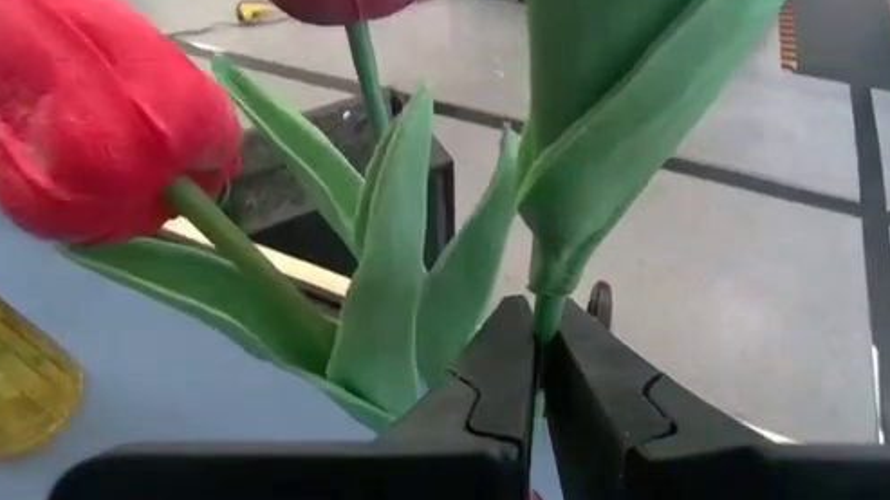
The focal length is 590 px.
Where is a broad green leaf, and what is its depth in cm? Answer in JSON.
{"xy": [327, 175], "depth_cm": 14.3}
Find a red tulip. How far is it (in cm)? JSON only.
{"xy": [87, 114], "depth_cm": 7.5}
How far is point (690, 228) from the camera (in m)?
1.620
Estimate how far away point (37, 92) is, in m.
0.073
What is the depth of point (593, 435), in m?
0.069
